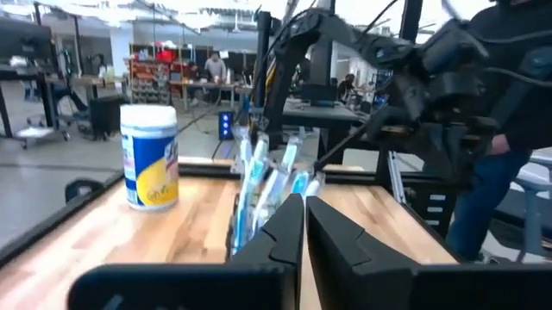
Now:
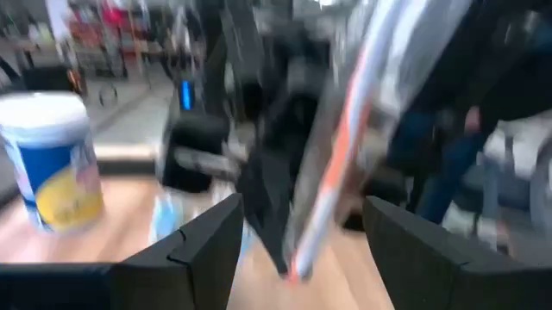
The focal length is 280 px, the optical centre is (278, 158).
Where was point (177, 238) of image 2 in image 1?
on the gripper
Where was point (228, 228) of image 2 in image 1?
on the gripper
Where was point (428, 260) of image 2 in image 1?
on the gripper
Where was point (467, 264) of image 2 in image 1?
on the gripper
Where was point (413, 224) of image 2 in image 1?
on the gripper
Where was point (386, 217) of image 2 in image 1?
on the gripper
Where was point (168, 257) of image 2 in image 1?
on the gripper
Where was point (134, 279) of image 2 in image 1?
on the gripper
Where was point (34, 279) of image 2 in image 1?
on the gripper
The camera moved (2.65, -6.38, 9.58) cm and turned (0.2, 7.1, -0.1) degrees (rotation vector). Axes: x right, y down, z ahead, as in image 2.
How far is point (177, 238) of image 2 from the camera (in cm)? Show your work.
Same point in image 1: it moves with the camera, so can't triangulate
Depth by eye ≈ 6.9 cm
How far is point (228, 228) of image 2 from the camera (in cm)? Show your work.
Same point in image 1: it moves with the camera, so can't triangulate
Depth by eye ≈ 8.5 cm
